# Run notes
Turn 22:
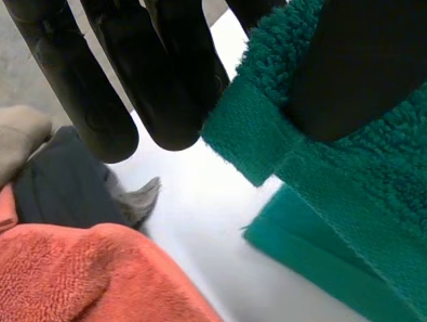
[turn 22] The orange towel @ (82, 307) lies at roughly 23 cm from the camera.
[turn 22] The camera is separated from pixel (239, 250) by 27 cm.
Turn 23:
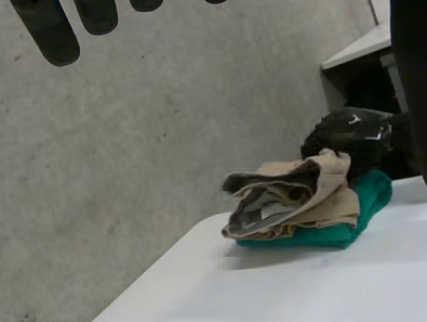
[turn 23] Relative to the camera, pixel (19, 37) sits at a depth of 72 cm.
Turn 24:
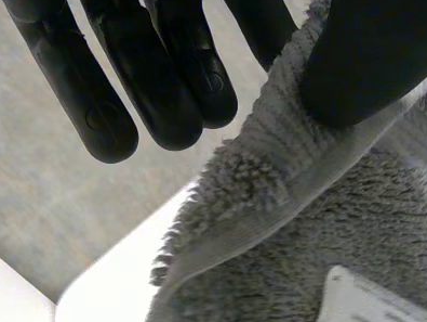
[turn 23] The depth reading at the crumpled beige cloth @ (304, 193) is 57 cm.
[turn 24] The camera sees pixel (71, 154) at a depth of 71 cm.
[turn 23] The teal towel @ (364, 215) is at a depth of 60 cm.
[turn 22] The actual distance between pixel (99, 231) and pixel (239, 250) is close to 9 cm.
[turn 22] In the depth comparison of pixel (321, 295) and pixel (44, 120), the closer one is pixel (321, 295).
